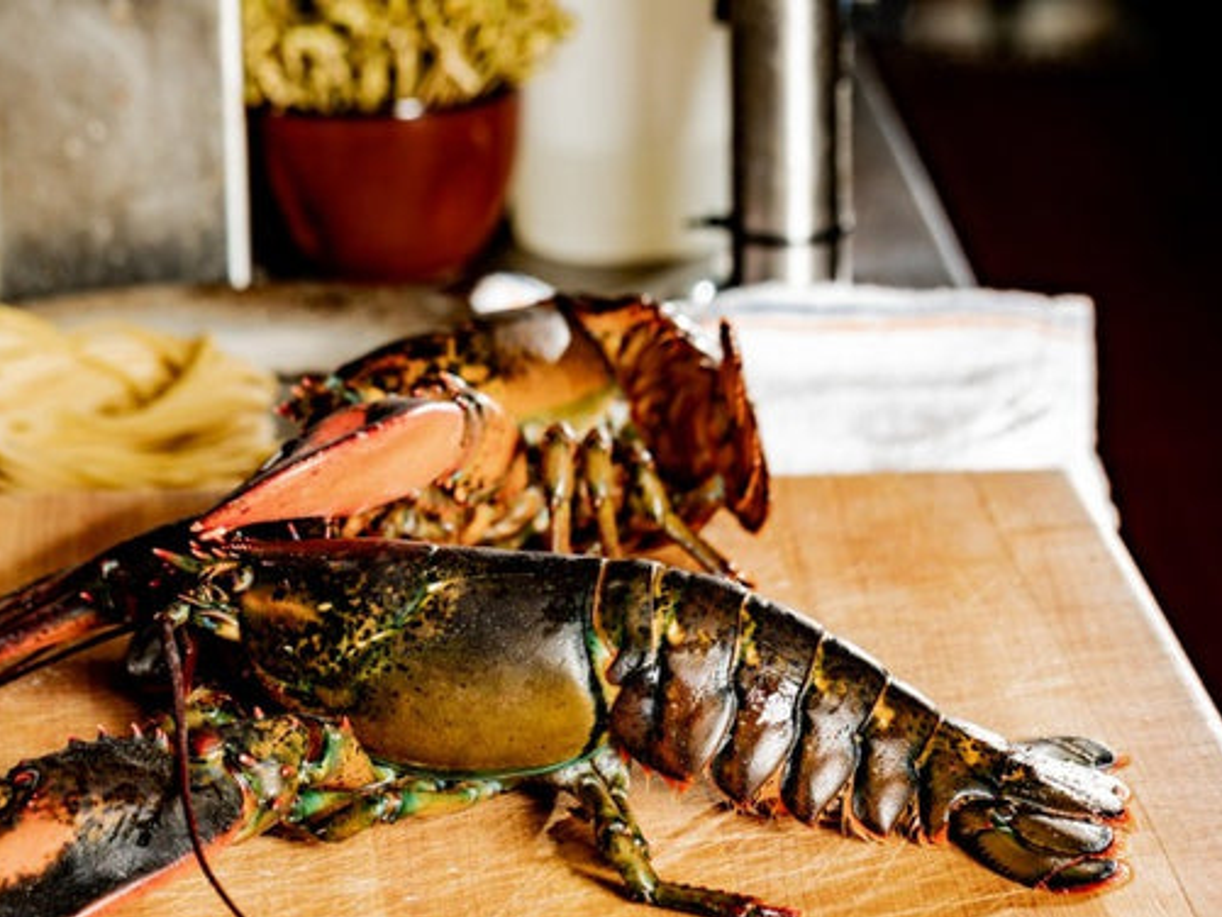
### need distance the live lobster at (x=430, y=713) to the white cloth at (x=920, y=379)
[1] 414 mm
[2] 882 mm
[1] 414 mm

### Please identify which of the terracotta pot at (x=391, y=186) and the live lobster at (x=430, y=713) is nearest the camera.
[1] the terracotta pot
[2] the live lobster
[2] the live lobster

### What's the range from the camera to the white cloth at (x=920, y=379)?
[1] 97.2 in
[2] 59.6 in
[2] 59.6 in

